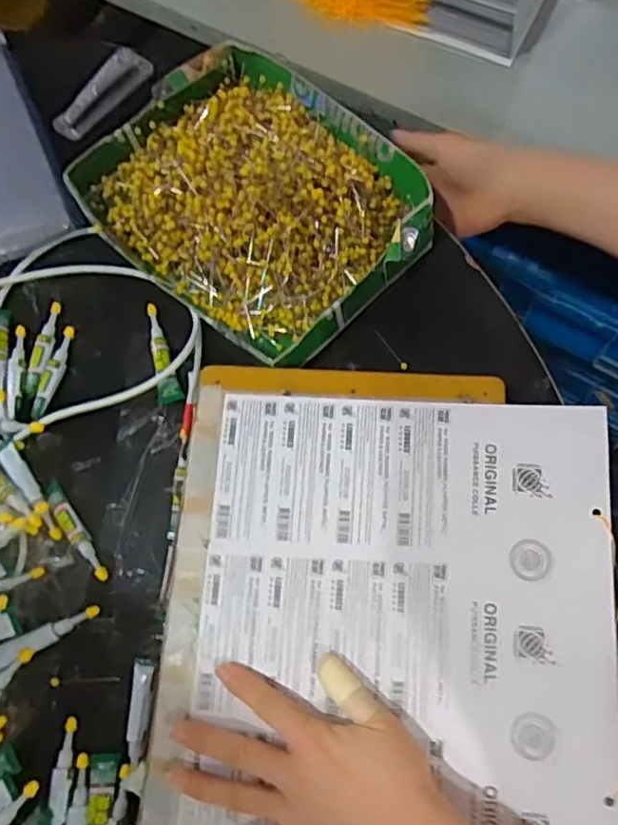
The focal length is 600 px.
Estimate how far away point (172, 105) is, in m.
0.465
